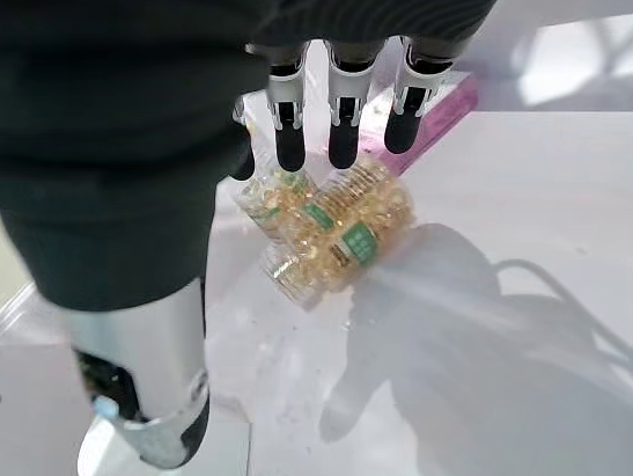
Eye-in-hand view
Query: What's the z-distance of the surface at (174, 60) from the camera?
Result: Measured from the camera, the surface at (174, 60) is 1.9 inches away.
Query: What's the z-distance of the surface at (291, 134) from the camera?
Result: Measured from the camera, the surface at (291, 134) is 5.8 inches away.
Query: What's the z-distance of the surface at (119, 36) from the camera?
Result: Measured from the camera, the surface at (119, 36) is 1.7 inches away.
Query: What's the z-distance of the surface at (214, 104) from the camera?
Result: Measured from the camera, the surface at (214, 104) is 2.1 inches away.
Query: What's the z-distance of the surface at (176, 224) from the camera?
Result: Measured from the camera, the surface at (176, 224) is 2.4 inches away.
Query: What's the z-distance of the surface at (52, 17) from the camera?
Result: Measured from the camera, the surface at (52, 17) is 1.6 inches away.
